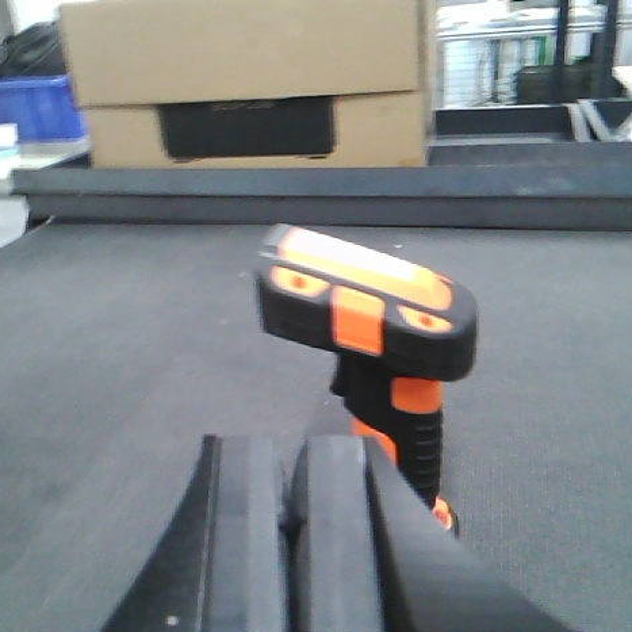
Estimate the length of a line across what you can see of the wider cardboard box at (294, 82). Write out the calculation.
Physical span ≈ 47.2 cm
Edges: (74, 84), (425, 82)
Span in pixels = √((425 - 74)² + (84 - 82)²) = 351 px
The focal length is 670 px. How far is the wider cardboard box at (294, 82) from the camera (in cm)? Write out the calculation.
Distance = focal length · physical span / span in pixels = 670 · 47.2 / 351 = 90.1 cm
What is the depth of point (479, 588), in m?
0.076
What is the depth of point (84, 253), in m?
0.874
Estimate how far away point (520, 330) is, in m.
0.604
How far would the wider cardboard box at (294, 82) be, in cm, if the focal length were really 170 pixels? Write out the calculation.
Distance = focal length · physical span / span in pixels = 170 · 47.2 / 351 = 22.9 cm
